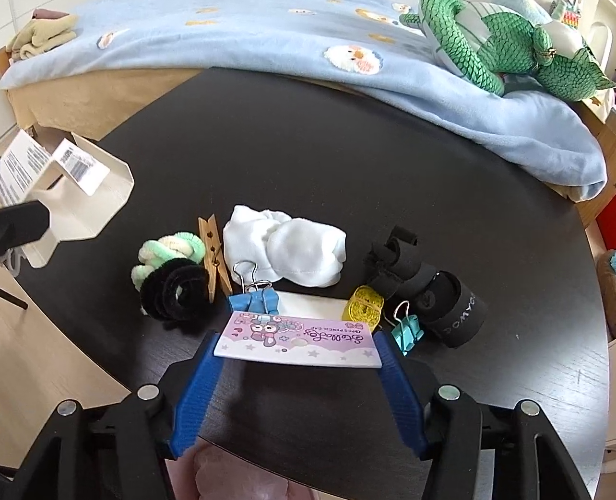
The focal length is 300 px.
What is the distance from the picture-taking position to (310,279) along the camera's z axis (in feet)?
0.53

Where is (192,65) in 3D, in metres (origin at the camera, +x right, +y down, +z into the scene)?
(-0.184, -0.303, 0.387)

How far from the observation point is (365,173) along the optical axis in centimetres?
24.9

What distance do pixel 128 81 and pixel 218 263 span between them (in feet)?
1.80

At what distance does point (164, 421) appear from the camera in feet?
0.21

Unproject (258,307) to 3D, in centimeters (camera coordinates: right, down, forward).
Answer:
(-2.6, 3.0, 15.3)

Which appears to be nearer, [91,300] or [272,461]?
[272,461]

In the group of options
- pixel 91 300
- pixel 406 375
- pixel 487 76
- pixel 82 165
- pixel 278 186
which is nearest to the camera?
pixel 406 375

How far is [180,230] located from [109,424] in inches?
5.96

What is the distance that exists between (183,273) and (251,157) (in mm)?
142

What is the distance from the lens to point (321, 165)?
248 mm

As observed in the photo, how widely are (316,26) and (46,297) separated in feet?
2.19

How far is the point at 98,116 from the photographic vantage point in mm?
560

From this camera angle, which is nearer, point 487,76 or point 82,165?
point 82,165

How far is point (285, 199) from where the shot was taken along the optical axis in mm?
219

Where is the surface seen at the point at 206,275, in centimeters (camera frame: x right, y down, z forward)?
(-5.3, 1.3, 14.9)

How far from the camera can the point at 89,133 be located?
628mm

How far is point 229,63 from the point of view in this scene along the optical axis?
37.0 cm

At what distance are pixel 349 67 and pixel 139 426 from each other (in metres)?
0.41

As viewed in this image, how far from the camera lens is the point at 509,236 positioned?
9.06 inches

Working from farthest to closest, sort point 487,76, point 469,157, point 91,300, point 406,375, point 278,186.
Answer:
point 487,76 → point 469,157 → point 278,186 → point 91,300 → point 406,375

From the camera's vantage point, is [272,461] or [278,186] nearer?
[272,461]

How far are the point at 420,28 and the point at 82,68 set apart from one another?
740 millimetres
